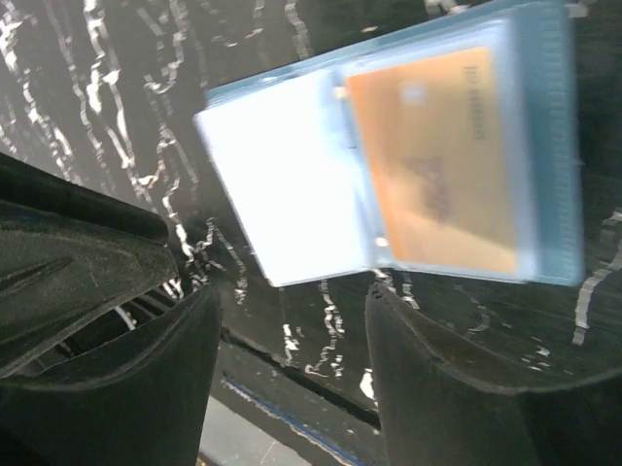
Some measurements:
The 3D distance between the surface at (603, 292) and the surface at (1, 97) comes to 47.1 cm.
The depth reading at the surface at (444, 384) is 6.8 cm.
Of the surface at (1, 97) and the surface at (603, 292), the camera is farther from the surface at (1, 97).
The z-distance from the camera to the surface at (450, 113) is 14.7 cm.
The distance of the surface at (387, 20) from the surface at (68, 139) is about 29.7 cm.
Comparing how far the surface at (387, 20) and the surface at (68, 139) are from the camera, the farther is the surface at (68, 139).
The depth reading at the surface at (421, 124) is 15.4 cm.
